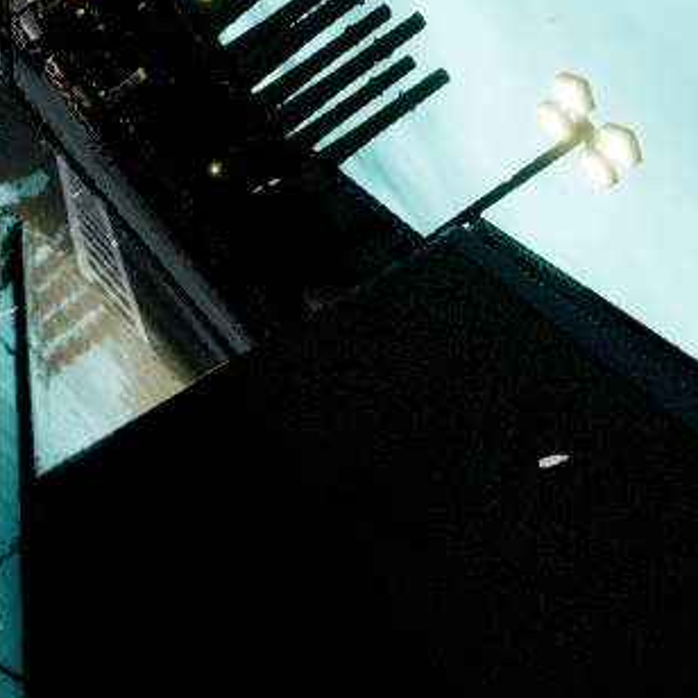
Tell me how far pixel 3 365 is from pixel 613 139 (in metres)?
11.2

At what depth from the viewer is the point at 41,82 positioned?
29323mm

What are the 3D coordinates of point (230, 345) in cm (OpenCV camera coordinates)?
(-542, -18, 3143)

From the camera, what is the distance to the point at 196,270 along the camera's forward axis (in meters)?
39.4

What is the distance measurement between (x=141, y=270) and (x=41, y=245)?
1097 centimetres

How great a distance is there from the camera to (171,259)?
31.8m

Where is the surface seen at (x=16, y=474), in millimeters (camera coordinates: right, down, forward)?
(-3605, 1365, 7386)

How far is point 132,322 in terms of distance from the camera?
1762 centimetres

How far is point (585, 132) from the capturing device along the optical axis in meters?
14.7

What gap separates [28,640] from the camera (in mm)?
5834

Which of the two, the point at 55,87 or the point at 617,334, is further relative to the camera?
the point at 55,87

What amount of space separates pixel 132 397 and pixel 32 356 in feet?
11.3

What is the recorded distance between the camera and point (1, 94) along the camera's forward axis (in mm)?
20459

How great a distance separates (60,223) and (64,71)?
2963 centimetres

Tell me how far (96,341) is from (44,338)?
248 centimetres

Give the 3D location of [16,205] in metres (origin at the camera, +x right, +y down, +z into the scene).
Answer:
(-7.12, -3.07, 14.29)

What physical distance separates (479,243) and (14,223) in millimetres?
11759

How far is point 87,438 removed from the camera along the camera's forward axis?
30.7ft

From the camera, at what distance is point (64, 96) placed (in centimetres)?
3370
